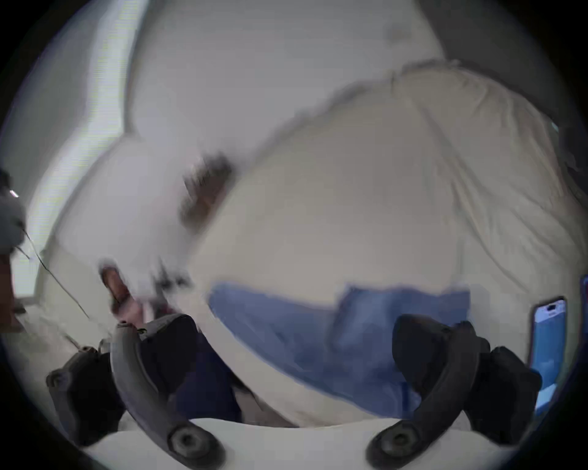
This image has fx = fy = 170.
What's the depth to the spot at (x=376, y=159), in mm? 453 mm.
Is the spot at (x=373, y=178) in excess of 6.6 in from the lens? Yes.
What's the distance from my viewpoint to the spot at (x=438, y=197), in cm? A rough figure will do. 25 cm.
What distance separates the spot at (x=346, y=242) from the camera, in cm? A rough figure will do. 36 cm.
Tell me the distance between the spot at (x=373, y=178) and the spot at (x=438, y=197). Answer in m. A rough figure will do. 0.19 m.
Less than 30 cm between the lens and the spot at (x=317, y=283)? No.
